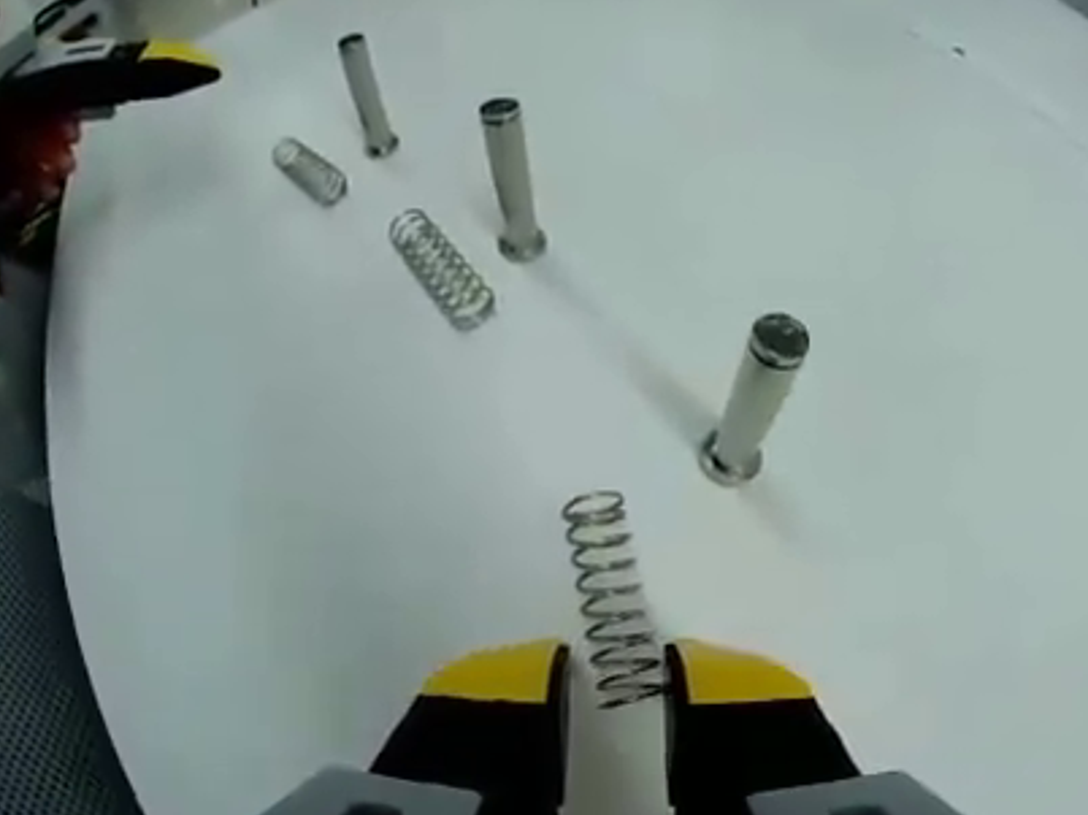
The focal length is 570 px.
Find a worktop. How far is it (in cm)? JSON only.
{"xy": [1008, 296], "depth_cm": 18.5}
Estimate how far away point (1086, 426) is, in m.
0.154
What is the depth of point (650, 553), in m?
0.141
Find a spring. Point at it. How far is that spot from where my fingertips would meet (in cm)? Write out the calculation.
Where the fingertips would meet: at (610, 660), depth: about 12.5 cm
Spring: at (602, 569), depth: about 14.0 cm
Ahead = object depth - fingertip depth = 14.0 - 12.5 = 1.5 cm
Right of the fingertips: about -0.2 cm
Down from the fingertips: about -1.9 cm
Distance = sqrt(ahead^2 + right^2 + down^2) = sqrt(1.5^2 + (-0.2)^2 + (-1.9)^2) = 2.4 cm
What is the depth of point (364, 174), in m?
0.225
